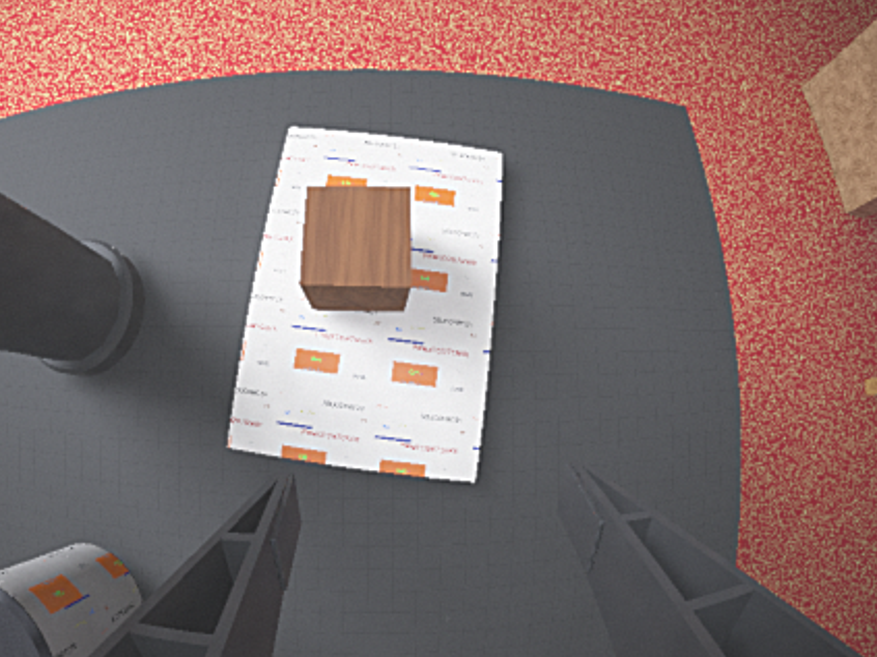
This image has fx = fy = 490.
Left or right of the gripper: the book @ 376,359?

Pretty sure it's left.

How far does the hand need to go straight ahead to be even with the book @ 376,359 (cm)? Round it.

16 cm.

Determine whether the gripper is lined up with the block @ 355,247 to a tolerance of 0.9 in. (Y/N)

N

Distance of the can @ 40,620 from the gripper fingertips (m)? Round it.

approx 0.20 m

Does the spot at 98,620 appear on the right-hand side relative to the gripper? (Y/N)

N

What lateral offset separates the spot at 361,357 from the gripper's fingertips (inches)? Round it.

It comes to 1 in left.

